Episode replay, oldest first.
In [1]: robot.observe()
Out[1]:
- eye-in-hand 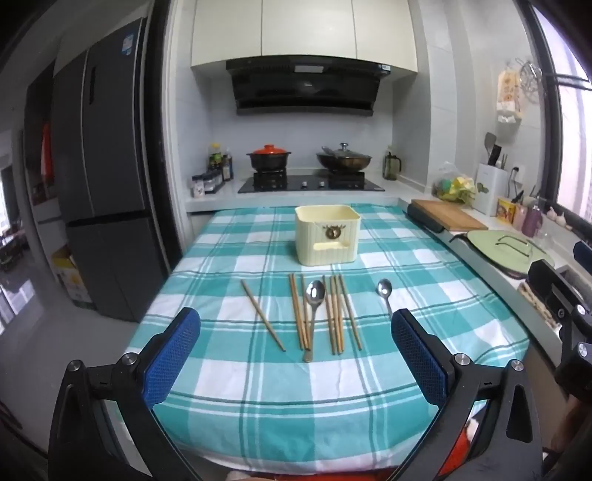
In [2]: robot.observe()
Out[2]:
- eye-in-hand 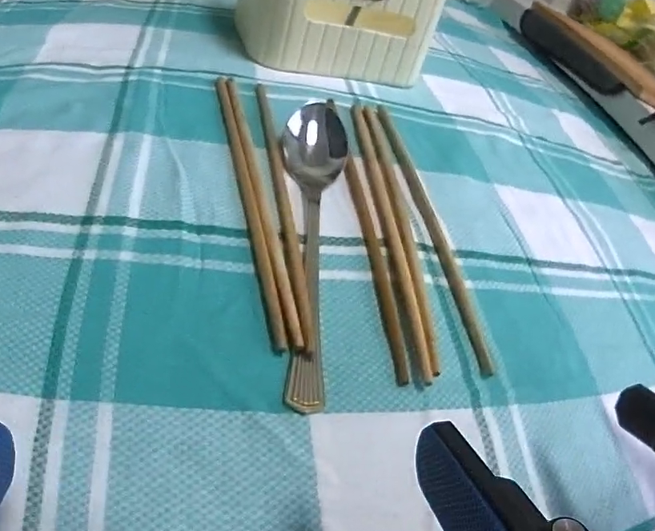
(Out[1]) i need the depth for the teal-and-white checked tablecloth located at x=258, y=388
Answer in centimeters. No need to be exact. 29 centimeters
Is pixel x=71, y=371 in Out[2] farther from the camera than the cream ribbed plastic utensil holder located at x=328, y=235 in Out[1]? no
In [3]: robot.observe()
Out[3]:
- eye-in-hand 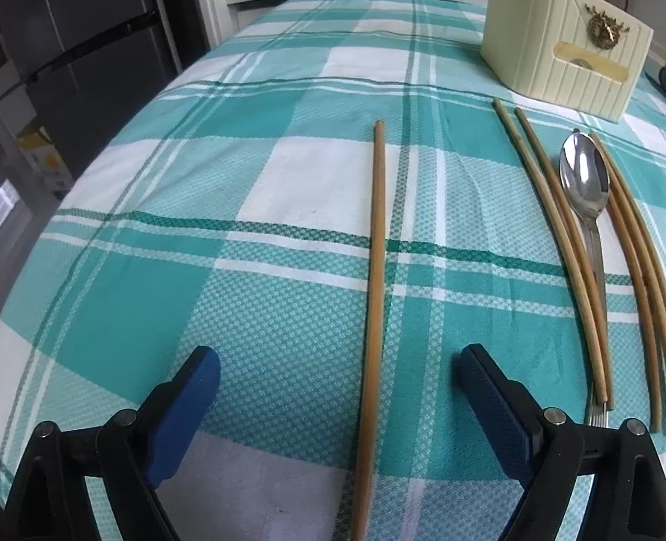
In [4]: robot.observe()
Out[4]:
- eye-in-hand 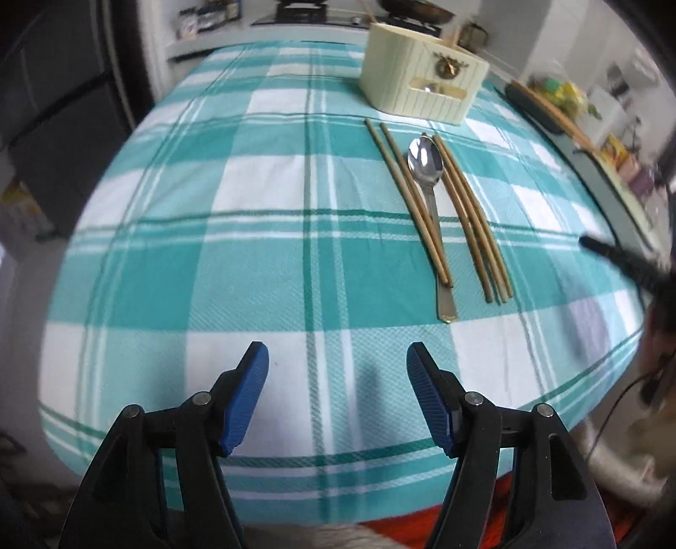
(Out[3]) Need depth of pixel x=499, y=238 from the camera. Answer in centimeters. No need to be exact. 14 centimeters
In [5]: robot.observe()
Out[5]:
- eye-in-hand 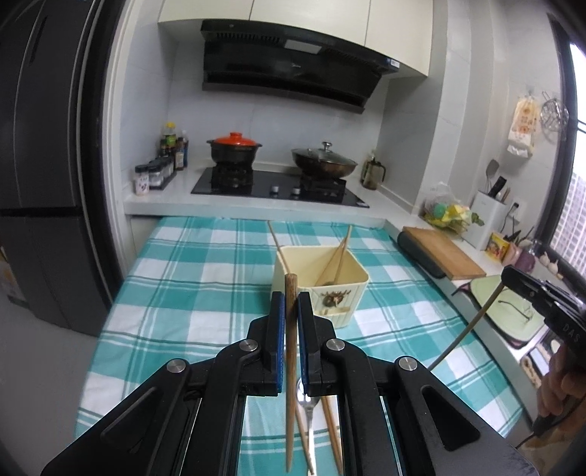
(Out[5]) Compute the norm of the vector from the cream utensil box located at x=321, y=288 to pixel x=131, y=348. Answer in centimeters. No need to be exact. 36 centimeters
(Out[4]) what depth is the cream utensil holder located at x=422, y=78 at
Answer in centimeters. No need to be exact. 25 centimeters
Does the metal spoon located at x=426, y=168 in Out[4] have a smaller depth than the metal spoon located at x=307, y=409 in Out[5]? yes
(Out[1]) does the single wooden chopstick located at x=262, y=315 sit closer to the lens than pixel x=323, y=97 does yes
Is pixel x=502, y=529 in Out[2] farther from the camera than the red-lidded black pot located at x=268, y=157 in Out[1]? no
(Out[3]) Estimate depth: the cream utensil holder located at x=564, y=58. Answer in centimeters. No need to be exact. 18 centimeters
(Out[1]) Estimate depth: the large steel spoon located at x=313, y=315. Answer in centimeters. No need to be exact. 43 centimeters
